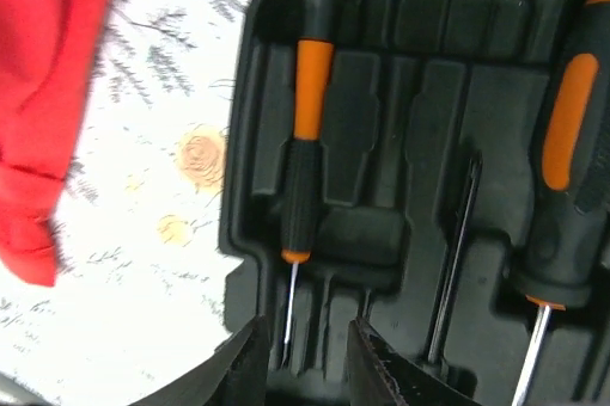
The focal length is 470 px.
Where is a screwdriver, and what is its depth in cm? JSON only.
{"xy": [300, 209], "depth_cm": 17.2}
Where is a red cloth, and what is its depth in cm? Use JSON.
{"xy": [8, 42], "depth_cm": 17.1}
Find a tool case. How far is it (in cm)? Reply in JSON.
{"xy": [444, 60], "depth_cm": 14.8}
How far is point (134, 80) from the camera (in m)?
0.199
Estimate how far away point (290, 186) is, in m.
0.171
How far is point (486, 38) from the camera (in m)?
0.151
